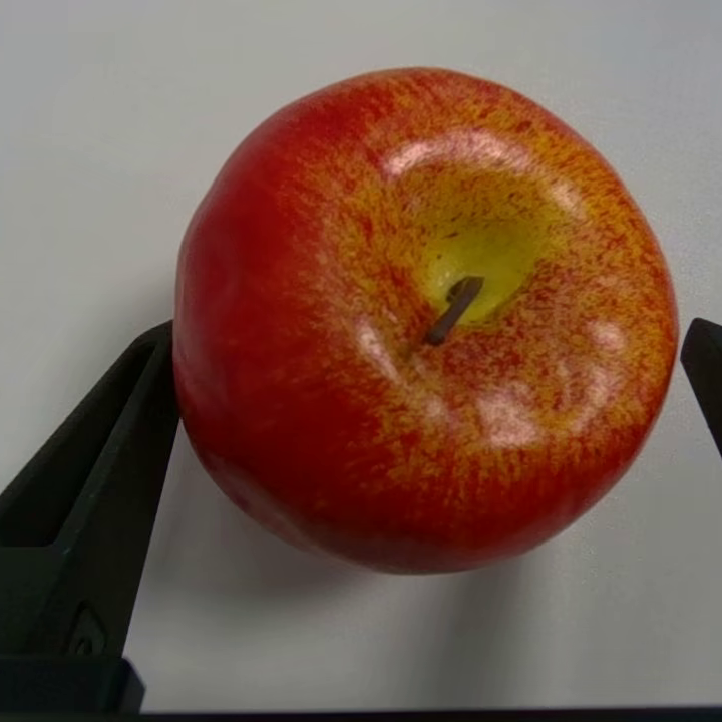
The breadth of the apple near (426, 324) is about seven centimetres.
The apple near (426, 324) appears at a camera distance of eight centimetres.
